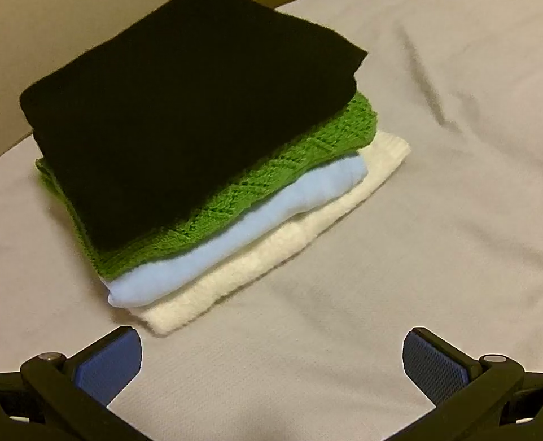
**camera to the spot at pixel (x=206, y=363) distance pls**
361 millimeters.

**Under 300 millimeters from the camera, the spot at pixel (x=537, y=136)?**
No.

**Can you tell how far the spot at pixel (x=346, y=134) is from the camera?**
353 millimeters.

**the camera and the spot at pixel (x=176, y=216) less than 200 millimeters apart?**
No.

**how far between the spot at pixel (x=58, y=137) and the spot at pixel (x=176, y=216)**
127 millimeters.

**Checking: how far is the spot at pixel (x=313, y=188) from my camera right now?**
372 millimeters.

